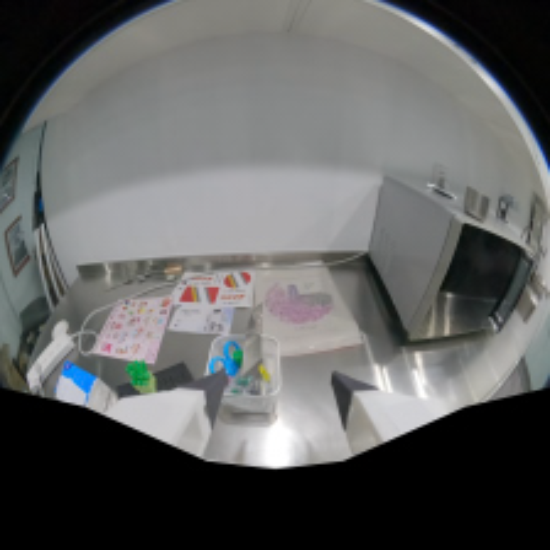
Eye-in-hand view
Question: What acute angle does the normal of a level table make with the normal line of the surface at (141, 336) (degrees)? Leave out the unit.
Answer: 0

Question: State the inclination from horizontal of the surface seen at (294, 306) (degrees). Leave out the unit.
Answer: 1

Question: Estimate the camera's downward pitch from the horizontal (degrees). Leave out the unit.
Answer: 35

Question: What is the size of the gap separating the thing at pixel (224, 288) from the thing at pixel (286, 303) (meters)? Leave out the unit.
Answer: 0.033

